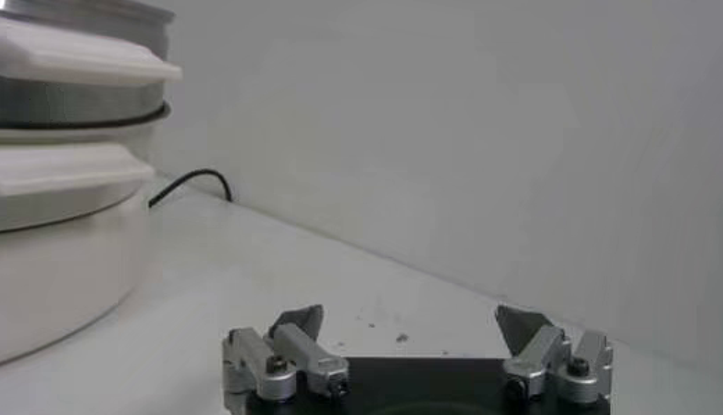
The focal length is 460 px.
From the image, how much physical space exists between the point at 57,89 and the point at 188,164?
41.7 cm

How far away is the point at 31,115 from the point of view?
23.9cm

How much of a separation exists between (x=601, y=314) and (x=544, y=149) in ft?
0.610

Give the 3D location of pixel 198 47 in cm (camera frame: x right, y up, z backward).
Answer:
(-21.5, 21.1, -61.3)

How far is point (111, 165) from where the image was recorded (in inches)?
10.49

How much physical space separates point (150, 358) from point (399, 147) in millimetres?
326

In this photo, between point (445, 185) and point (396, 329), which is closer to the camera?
point (396, 329)

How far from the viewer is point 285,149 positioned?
1.918ft

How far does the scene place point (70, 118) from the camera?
258 mm

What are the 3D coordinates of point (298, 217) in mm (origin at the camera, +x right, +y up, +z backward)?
(-81, -13, -595)

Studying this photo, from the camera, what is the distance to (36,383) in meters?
0.281

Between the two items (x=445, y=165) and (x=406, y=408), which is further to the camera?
(x=445, y=165)

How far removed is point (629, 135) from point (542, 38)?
12.7 centimetres

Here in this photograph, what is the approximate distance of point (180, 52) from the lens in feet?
2.057

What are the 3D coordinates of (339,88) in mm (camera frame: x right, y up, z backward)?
(-25, 141, -539)

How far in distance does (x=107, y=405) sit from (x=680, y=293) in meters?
0.493

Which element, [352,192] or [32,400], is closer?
[32,400]

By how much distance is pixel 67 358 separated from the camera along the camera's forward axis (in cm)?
30.4

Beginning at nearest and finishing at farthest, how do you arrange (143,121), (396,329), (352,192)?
(143,121), (396,329), (352,192)

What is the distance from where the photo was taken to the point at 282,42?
0.560 m

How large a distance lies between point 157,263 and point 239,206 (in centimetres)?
19.1

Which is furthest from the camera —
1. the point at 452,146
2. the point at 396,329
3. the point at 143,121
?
the point at 452,146

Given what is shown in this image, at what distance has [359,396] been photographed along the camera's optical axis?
0.145 metres
